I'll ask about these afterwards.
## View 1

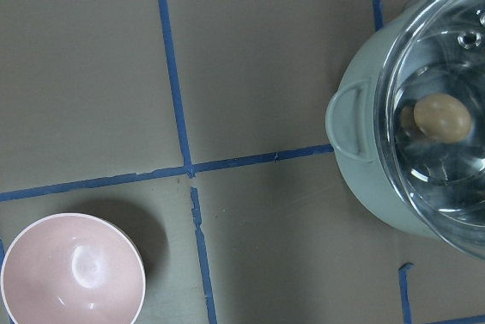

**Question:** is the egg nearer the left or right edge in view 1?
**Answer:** right

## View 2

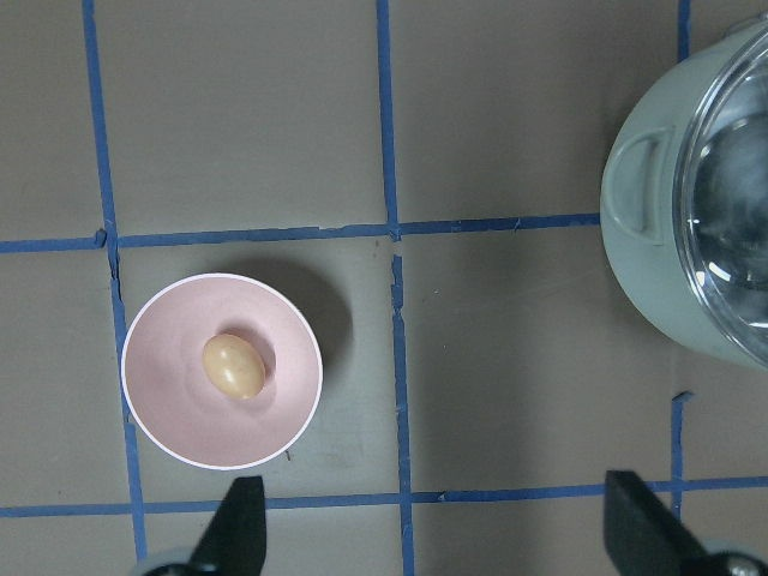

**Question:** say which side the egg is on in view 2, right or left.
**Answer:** left

